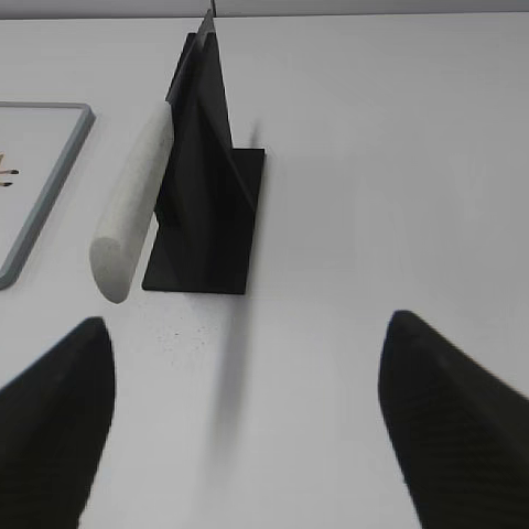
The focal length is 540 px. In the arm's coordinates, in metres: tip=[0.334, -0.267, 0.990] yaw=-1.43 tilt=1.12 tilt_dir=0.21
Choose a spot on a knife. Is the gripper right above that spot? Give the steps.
Knife: at (121, 231)
Spot straight below the gripper: below the picture
Gap right in the picture ≈ -0.064 m
Gap up in the picture ≈ 0.101 m
Picture right, in the arm's axes = (cos(yaw), sin(yaw)) = (cos(-1.43), sin(-1.43)) = (0.140, -0.990)
Picture up, in the arm's axes = (-sin(yaw), cos(yaw)) = (0.990, 0.140)
Move = gap right · picture right + gap up · picture up = -0.064 · (0.140, -0.990) + 0.101 · (0.990, 0.140) = (0.091, 0.077) m
Target = tip + move = (0.334, -0.267) + (0.091, 0.077) = (0.425, -0.190) m
Length of the move = √(0.091² + 0.077²) = 0.119 m
Lined up (within 0.02 m)? 0.119 ≥ 0.02, so no
